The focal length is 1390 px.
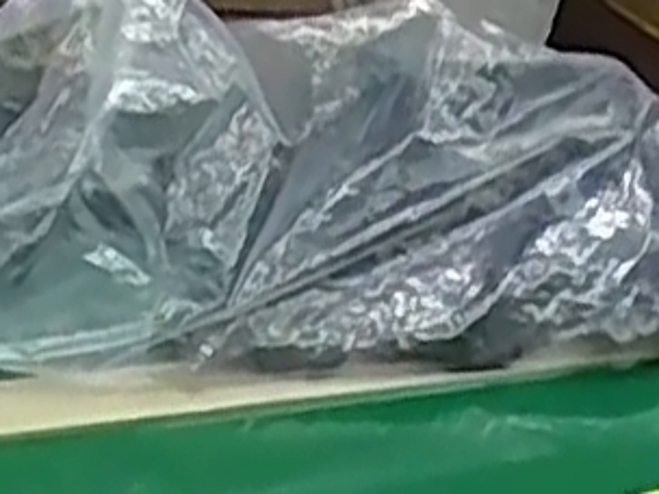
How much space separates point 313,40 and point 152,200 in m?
0.147

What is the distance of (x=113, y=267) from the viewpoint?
68.6cm

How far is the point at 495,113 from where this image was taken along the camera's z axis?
2.677 ft

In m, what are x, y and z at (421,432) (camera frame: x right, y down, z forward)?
(0.052, 0.104, 0.779)

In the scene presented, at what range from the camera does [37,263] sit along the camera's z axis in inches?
27.21

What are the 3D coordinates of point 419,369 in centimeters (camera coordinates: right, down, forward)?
(4.8, 6.6, 74.7)

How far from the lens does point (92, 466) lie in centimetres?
71.6

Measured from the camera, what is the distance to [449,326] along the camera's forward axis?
73.8 centimetres

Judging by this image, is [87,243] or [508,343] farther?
[508,343]

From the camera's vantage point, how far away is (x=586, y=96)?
2.841ft

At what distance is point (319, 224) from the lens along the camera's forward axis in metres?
0.746

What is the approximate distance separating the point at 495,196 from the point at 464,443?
0.147 m

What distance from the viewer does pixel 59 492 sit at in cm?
71.7

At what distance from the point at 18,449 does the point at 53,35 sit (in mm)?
220

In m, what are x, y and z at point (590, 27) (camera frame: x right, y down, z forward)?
(0.526, -0.444, 2.774)

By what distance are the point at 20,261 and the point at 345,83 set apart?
192 mm

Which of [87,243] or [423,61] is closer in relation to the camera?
[87,243]

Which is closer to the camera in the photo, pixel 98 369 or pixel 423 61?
pixel 98 369

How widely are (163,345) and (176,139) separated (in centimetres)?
10.6

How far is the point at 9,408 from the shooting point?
0.699 m

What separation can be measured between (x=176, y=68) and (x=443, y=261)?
17.9 centimetres
